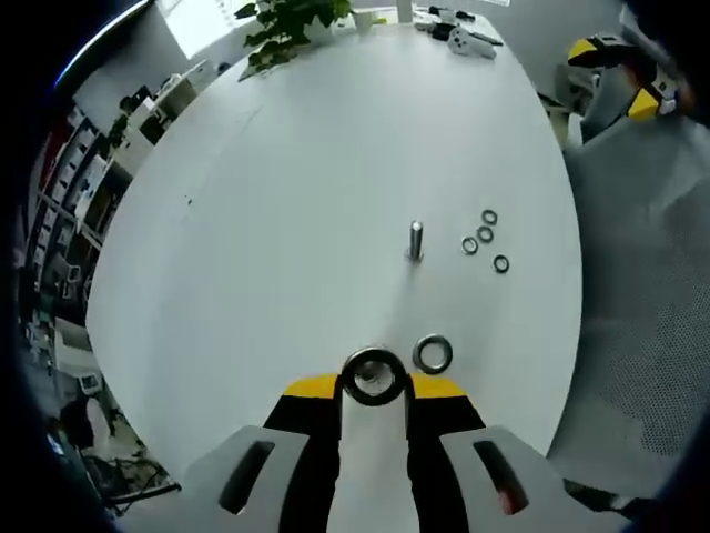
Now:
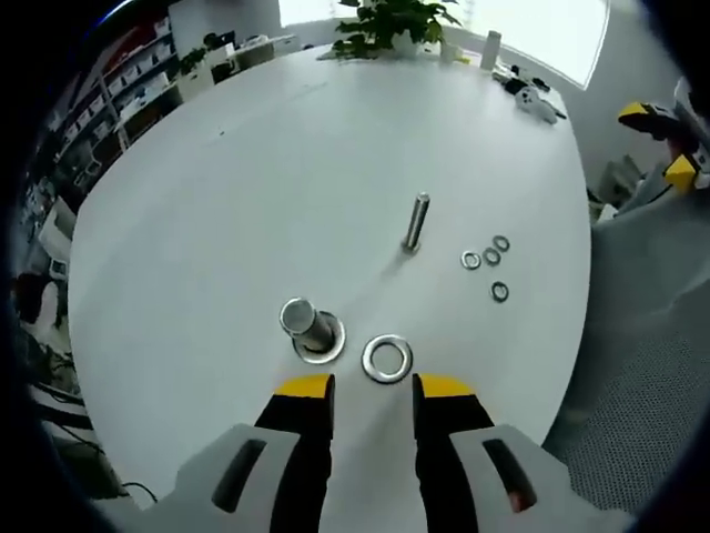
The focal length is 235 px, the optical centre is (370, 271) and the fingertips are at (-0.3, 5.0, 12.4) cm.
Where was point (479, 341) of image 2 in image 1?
[498, 314]
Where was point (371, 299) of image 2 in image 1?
[403, 313]
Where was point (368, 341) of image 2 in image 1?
[413, 345]
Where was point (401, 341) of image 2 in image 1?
[439, 337]
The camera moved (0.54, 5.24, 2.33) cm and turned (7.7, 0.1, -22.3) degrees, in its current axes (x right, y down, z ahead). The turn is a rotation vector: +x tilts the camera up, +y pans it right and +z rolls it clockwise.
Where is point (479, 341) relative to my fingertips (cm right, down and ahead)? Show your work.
In image 1: (498, 314)
Lens distortion: too large to triangulate
Depth ≈ 16.7 cm
Right of the camera ≈ 8.7 cm
Down from the camera ≈ 5.6 cm
Offset = (right, down, depth) - fingertips = (8.7, 5.6, 16.7) - (-0.3, 5.0, 12.4) = (9.0, 0.6, 4.3) cm
Would the fingertips close on that exact spot? no
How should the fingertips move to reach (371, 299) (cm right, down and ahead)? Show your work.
In image 1: (403, 313)
Lens distortion: small
With the camera's turn undone = (403, 313) rotated by (-7.7, -0.1, 22.3) degrees = (378, 356)
Shift in y = 356 - 299 = 57 px
Pixels from centre = 356 - 271 = 85 px
Depth = (focal length · move down - pixels from centre · move ahead) / shift = (235 · 5.24 - 85 · 2.33) / 57 = (1231.4 - 198.05) / 57 = 1033.35 / 57 = 18.1 cm
Right of the camera = (x - centre x) · depth / focal length = (371 - 370) · 18.1 / 235 = 0.1 cm
Down from the camera = (y - centre y) · depth / focal length = (299 - 271) · 18.1 / 235 = 2.2 cm
Offset = (right, down, depth) - fingertips = (0.1, 2.2, 18.1) - (-0.3, 5.0, 12.4) = (0.4, -2.8, 5.7) cm
Would the fingertips close on that exact spot? no
